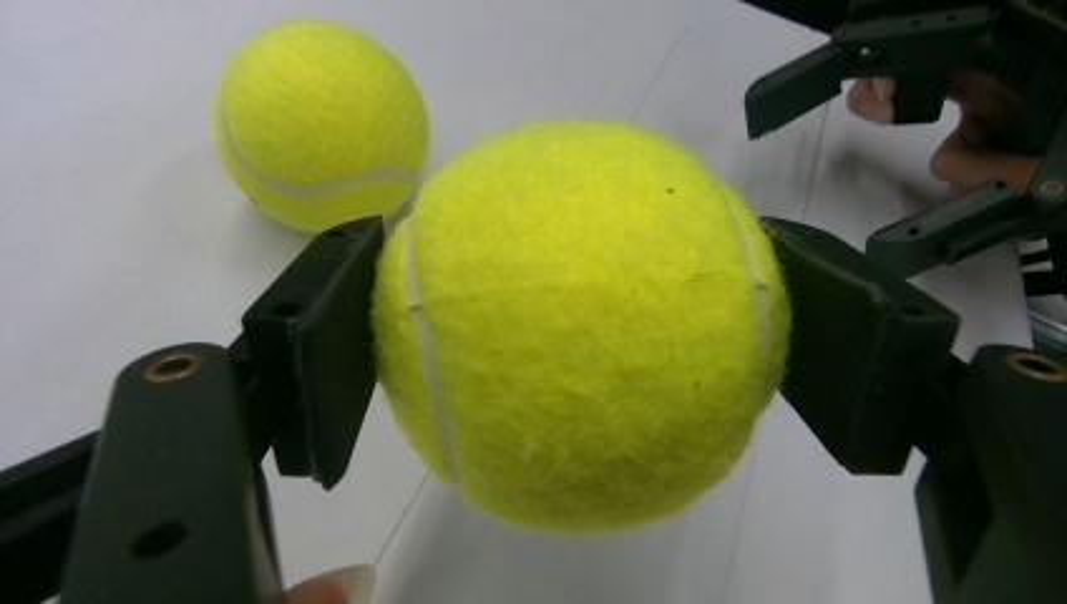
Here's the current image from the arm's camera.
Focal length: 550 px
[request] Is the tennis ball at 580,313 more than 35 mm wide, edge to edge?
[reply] Yes.
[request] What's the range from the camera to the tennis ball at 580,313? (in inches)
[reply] 3.0 in.
